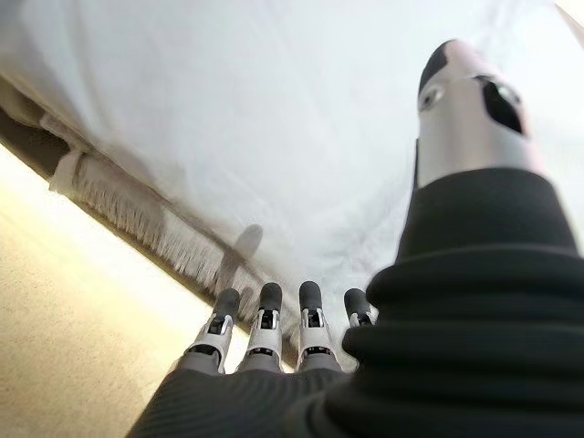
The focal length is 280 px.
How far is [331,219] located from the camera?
266mm

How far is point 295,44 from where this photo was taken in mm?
228

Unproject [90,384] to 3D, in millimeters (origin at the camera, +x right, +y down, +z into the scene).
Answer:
(-289, 239, 417)

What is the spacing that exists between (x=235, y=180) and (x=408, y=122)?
169 millimetres

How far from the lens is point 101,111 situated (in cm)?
26.4

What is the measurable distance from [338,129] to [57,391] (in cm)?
51.7

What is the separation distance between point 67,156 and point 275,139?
0.22 metres

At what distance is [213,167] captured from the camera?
27.2cm

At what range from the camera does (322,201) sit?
0.867ft

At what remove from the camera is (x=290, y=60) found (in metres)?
0.24

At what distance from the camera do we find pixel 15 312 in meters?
0.42

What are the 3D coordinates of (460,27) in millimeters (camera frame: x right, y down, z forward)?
(150, -169, 243)

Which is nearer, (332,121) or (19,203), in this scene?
(332,121)

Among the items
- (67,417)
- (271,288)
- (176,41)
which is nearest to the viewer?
(271,288)

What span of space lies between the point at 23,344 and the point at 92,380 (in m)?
0.11

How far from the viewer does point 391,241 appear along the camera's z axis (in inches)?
10.60

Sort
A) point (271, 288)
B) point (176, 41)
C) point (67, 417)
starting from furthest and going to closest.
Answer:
point (67, 417)
point (176, 41)
point (271, 288)

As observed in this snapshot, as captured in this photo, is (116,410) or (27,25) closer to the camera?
(27,25)

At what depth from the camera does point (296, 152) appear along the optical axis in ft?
0.86

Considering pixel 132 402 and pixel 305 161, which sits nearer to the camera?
pixel 305 161

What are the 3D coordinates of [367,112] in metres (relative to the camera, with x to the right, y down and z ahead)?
(0.074, -0.102, 0.257)

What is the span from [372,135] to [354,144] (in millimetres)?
18

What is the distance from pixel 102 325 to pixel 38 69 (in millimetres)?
372
